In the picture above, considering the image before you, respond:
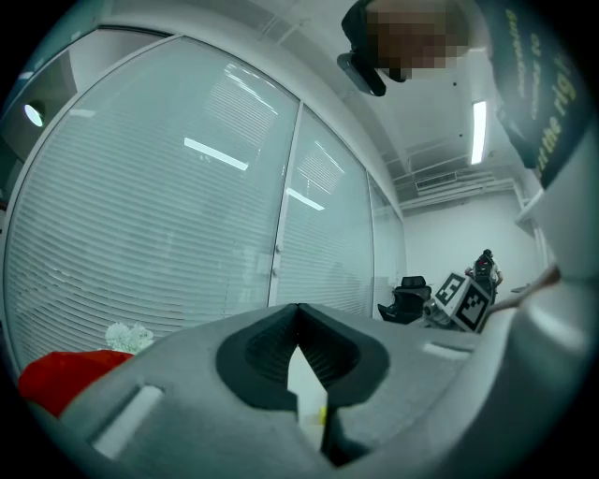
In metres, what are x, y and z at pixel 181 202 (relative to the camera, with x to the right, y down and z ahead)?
(-0.374, -0.107, 0.360)

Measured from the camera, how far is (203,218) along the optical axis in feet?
1.332

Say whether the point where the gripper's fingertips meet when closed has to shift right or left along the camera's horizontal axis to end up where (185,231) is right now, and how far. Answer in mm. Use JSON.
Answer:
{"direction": "left", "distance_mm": 359}

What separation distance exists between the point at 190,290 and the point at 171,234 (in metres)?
0.179

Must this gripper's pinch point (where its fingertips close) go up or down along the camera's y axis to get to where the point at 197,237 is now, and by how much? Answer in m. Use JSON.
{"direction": "up", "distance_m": 0.051}

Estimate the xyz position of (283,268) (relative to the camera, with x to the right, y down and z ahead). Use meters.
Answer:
(-0.070, 0.134, 0.583)

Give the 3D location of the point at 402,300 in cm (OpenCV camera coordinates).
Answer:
(68.8, 43.1, 76.5)

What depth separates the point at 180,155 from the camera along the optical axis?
356 millimetres

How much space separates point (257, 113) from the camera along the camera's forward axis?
587mm

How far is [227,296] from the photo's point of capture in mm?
424

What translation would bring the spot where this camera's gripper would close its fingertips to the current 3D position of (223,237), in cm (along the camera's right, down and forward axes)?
(-26.8, -5.1, 33.4)

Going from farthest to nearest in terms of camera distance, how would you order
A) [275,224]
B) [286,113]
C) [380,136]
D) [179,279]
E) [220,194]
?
1. [380,136]
2. [286,113]
3. [275,224]
4. [220,194]
5. [179,279]

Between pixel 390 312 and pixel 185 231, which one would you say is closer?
pixel 185 231

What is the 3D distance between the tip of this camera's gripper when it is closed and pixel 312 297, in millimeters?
616

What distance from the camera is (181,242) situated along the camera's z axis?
352 millimetres

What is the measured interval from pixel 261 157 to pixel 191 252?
19.21 inches

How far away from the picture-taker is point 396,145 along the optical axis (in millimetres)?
1930

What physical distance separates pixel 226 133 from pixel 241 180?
0.753 ft

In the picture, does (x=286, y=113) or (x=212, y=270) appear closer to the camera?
(x=212, y=270)

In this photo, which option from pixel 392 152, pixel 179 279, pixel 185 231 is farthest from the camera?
pixel 392 152

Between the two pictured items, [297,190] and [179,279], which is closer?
[179,279]

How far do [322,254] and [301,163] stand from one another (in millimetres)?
535

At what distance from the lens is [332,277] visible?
2.611 feet

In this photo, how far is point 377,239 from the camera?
1364 millimetres

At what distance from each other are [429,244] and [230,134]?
3603mm

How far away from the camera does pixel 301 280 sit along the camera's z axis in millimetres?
641

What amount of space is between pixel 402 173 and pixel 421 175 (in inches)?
17.53
